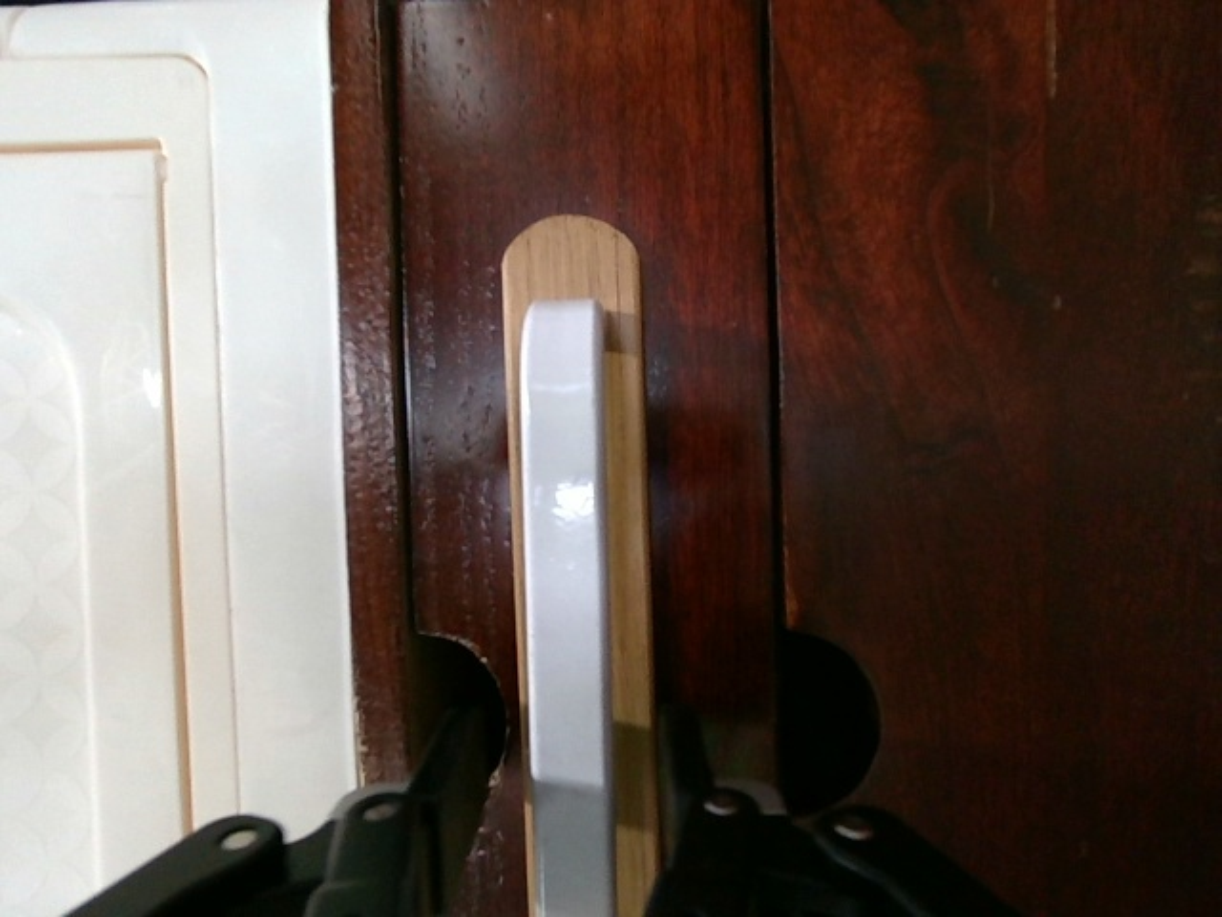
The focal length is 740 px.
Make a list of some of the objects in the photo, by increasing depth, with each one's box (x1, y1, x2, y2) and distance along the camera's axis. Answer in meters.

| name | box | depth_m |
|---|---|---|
| white handle | [519, 300, 615, 917] | 0.132 |
| dark brown wooden cabinet | [332, 0, 1222, 915] | 0.154 |
| light wooden strip | [502, 216, 659, 917] | 0.158 |
| white plastic cabinet | [0, 0, 355, 917] | 0.172 |

